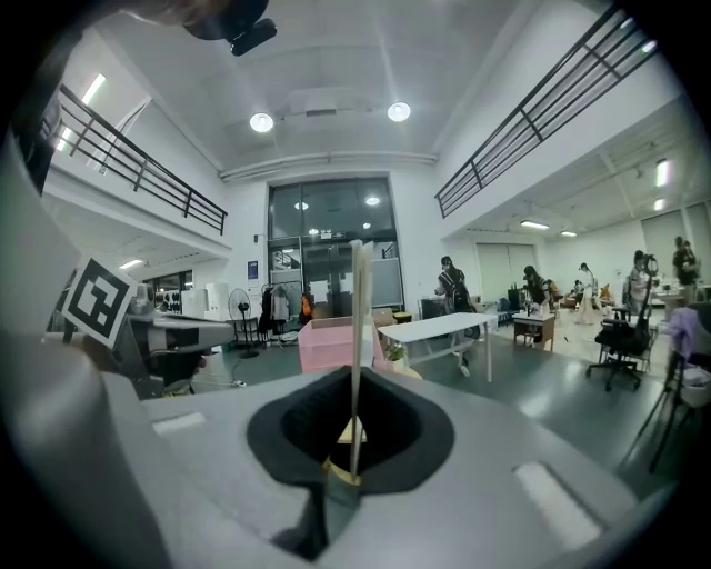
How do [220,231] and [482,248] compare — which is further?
[482,248]

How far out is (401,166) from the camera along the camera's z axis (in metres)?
4.185

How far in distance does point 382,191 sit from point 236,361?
5.504m

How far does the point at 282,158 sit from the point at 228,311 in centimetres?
418.0

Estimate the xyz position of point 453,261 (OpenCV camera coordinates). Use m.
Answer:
(2.583, -0.580, 4.097)

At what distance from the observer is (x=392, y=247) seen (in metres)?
4.348

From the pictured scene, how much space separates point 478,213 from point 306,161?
14.155 feet

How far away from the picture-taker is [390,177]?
13.589ft

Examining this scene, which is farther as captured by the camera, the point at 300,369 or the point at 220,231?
the point at 220,231

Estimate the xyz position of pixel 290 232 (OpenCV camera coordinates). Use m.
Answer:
(-1.783, -1.347, 4.171)

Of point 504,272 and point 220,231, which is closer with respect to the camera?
point 220,231

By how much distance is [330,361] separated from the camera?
0.532 meters

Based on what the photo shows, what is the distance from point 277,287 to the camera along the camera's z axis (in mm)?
3675

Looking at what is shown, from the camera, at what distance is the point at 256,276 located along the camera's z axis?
372.7cm

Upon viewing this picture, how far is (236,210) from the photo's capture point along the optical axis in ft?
12.290

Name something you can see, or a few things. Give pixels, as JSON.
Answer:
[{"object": "notebook", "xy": [357, 323]}]

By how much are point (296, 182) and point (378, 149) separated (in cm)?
251.8

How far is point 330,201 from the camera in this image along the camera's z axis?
169.96 inches
